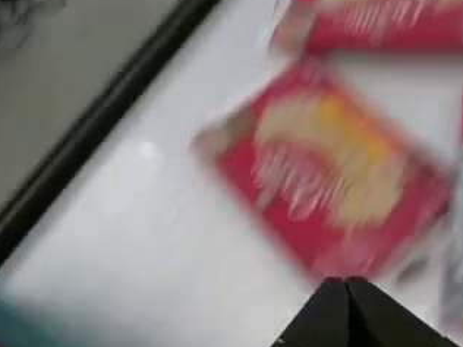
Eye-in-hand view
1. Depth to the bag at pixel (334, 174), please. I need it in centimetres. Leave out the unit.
28.8
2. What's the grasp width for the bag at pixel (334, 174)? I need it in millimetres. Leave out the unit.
96
